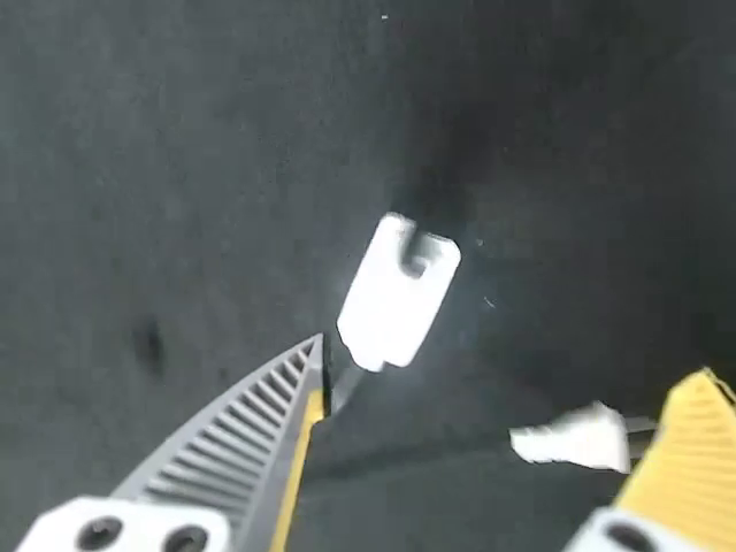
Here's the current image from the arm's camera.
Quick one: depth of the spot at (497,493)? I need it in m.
It's 0.234 metres away.
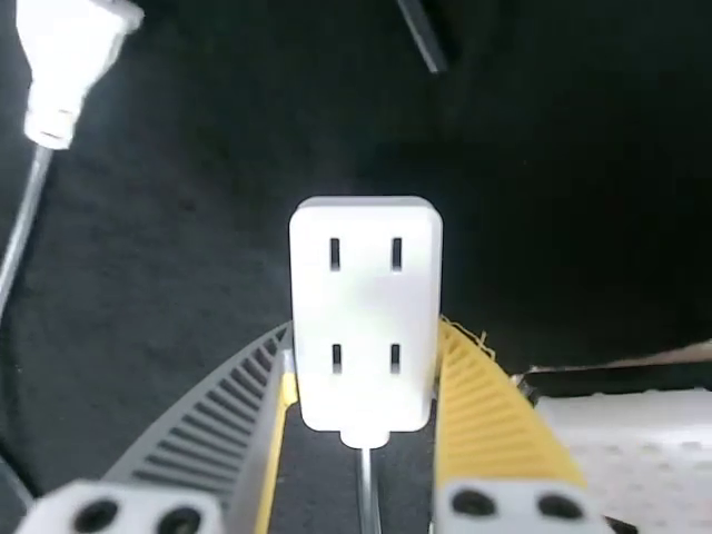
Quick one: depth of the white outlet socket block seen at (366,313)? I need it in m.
It's 0.107 metres away.
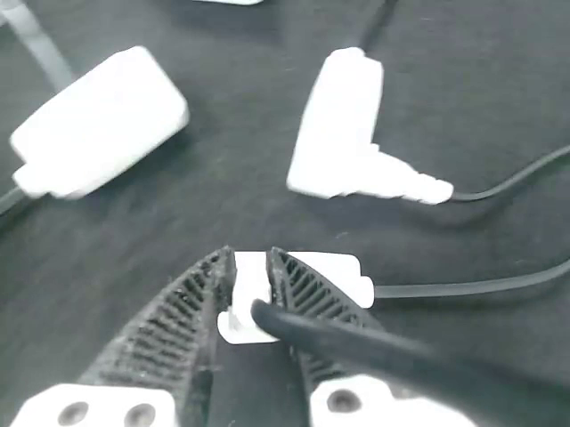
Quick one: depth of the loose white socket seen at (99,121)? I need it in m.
It's 0.143 metres away.
